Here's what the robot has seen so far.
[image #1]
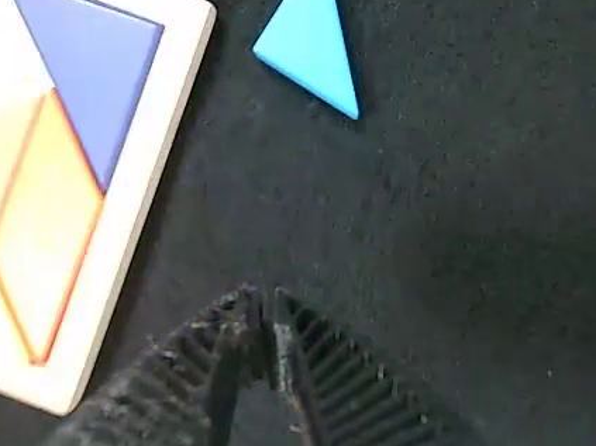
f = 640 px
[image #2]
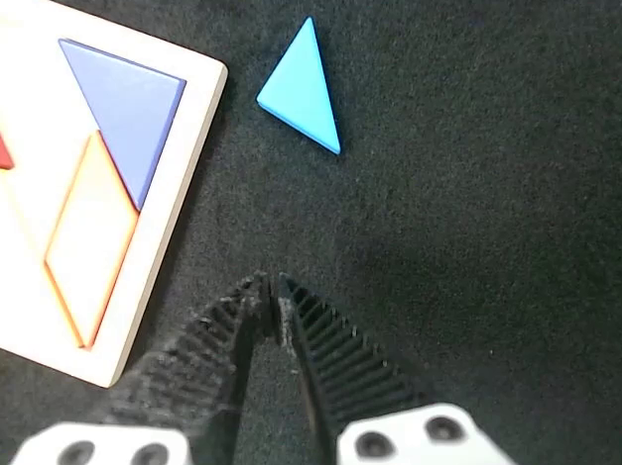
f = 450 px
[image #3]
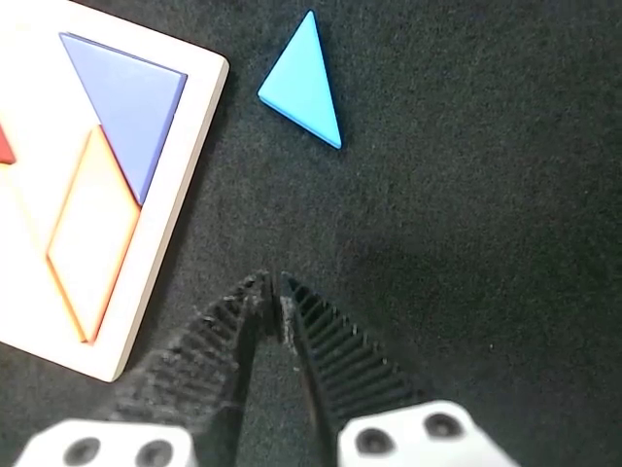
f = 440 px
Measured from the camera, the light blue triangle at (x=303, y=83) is 6.0 in away.
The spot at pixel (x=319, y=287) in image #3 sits 6.3 in from the camera.
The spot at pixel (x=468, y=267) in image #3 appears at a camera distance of 6.2 in.
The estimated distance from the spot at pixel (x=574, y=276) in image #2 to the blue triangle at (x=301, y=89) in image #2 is 4.6 in.
